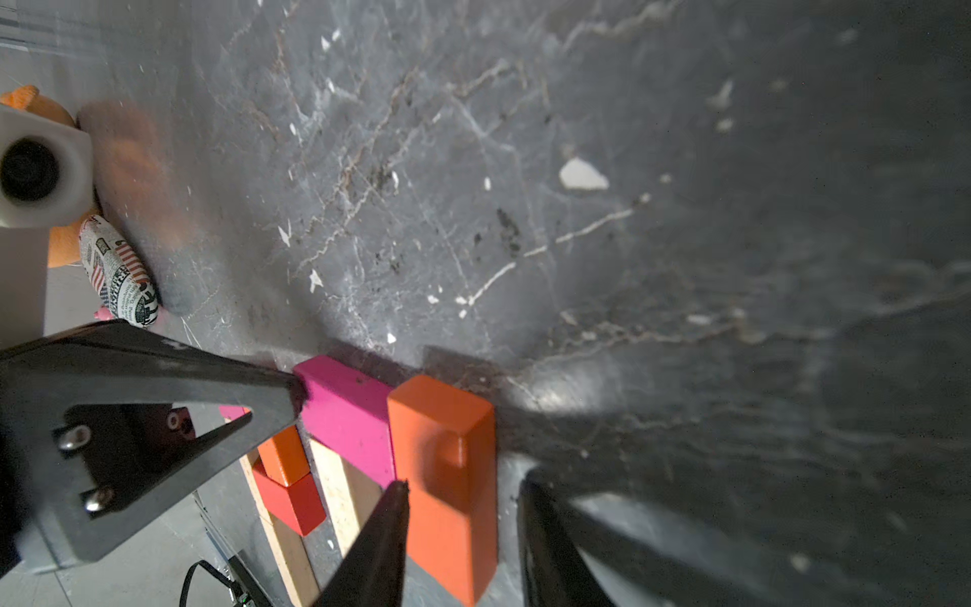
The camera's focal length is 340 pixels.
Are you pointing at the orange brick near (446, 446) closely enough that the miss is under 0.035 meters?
Yes.
